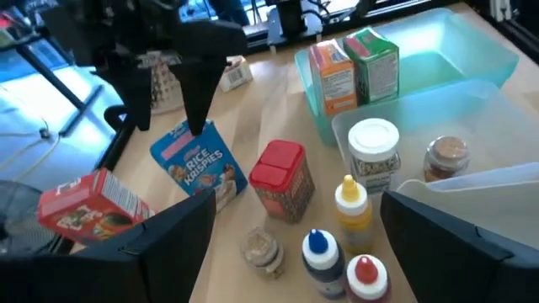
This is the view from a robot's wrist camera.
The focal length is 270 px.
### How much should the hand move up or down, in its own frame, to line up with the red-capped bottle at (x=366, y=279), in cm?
down: 9 centimetres

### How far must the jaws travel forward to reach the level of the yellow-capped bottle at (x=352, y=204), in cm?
11 centimetres

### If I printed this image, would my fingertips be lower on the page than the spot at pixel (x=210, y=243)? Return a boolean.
false

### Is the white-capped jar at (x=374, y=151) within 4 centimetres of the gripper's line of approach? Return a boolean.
false

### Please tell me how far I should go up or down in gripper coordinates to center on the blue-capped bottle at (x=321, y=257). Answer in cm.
down: 9 centimetres

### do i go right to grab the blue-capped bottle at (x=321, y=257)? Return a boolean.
true

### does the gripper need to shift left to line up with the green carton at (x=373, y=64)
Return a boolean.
false

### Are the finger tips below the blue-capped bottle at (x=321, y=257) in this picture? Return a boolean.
false

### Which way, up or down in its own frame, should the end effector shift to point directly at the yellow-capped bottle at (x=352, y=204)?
down

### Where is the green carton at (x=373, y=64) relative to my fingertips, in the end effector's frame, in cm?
right: 11 centimetres, up: 5 centimetres and forward: 24 centimetres

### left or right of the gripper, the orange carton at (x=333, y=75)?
right

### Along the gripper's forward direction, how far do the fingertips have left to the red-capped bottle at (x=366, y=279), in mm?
50 millimetres

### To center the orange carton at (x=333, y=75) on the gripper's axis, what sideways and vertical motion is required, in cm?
right: 6 centimetres and up: 3 centimetres

